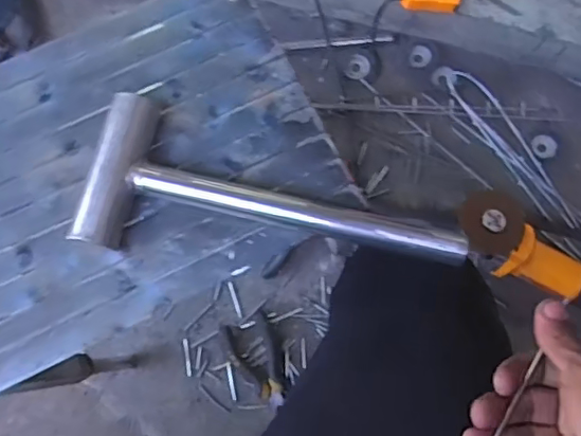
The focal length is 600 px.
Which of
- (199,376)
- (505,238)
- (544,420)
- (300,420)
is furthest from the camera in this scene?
(199,376)

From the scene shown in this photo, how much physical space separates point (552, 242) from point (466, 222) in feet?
0.60

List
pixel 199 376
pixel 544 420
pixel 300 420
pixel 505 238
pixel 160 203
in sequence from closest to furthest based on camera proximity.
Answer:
pixel 544 420 → pixel 300 420 → pixel 160 203 → pixel 505 238 → pixel 199 376

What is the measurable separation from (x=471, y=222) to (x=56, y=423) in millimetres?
618

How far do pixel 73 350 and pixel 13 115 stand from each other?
0.20 metres

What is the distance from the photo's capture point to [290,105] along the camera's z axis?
0.50 m

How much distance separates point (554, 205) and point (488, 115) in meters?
0.16

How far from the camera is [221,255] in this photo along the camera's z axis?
47.7 cm

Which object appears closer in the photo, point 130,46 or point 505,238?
point 130,46

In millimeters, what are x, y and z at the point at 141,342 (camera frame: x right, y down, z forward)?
(-206, 173, 853)

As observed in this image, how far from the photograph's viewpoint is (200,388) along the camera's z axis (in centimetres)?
84.4

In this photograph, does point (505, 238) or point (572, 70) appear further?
point (572, 70)

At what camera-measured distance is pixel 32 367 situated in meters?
0.47

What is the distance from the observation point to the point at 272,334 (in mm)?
845

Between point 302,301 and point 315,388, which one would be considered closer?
point 315,388

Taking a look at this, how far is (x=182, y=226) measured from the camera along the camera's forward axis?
19.13 inches

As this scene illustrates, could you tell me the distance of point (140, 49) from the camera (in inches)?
20.62

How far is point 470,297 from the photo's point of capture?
52.1 cm

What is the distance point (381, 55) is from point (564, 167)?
0.33 metres

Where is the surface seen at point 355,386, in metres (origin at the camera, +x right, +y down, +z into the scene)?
(0.049, 0.126, 0.452)

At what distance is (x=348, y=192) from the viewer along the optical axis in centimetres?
47.9

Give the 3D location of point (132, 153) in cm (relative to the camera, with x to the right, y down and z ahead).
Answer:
(-12.1, -5.0, 47.0)

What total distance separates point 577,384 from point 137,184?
330 mm
